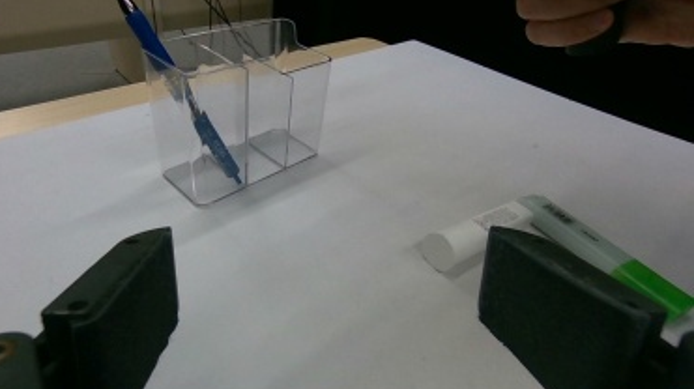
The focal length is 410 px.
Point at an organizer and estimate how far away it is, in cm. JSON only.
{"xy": [240, 86], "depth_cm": 26.0}
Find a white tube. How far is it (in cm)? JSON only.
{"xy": [455, 244], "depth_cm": 25.6}
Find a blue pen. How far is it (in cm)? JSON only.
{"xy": [152, 47], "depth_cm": 25.8}
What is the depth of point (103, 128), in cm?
37.3
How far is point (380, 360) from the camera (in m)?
0.217
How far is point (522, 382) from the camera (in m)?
0.213
